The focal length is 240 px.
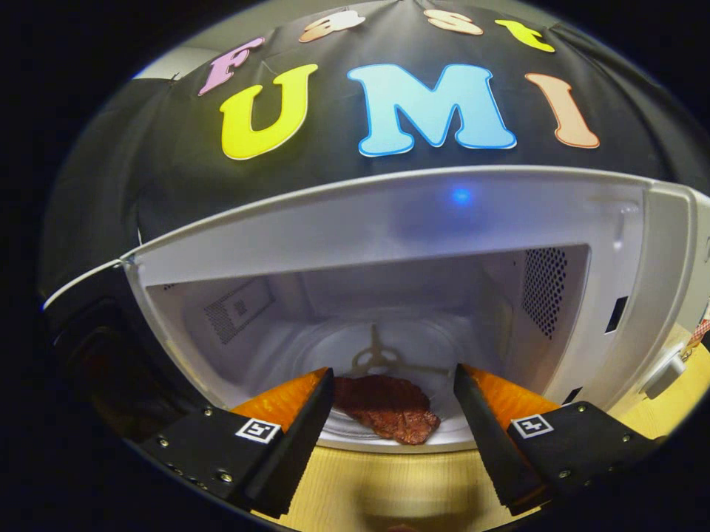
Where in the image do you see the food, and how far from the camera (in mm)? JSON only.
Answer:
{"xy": [387, 406], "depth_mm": 157}

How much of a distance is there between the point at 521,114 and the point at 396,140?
0.292 m

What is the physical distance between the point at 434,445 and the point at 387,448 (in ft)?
0.122

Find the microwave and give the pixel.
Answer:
(432, 244)

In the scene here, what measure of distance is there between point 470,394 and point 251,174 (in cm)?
59.7

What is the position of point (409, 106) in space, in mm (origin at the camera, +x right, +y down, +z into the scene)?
(93, -384, 389)

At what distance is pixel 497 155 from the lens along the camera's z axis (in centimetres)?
37.5

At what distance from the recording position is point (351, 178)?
1.509ft

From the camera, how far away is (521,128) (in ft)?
1.103

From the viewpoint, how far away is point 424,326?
0.884ft

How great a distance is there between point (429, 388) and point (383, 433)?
64 mm

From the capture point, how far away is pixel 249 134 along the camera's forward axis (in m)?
0.475

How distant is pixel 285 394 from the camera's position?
108mm

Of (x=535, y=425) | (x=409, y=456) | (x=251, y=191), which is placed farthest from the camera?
(x=251, y=191)

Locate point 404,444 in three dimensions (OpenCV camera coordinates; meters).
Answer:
(0.029, 0.149, 0.127)

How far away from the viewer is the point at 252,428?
6.7 cm

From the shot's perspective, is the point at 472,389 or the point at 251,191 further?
the point at 251,191

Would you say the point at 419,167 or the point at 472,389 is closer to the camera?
the point at 472,389

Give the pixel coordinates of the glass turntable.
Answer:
(387,347)

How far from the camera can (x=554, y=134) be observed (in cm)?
31.1
